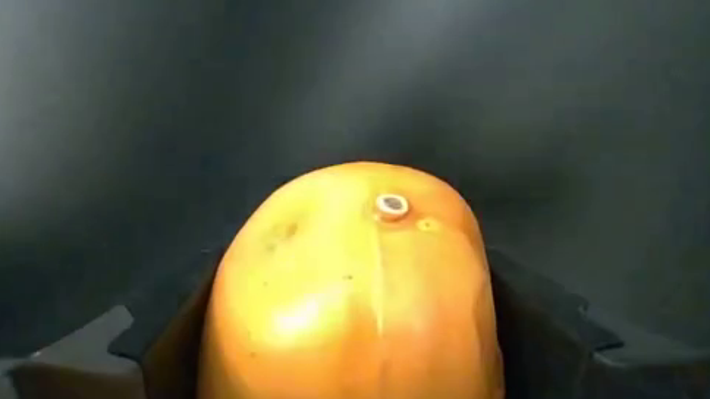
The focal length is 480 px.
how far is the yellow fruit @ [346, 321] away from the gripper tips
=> approximately 45 millimetres
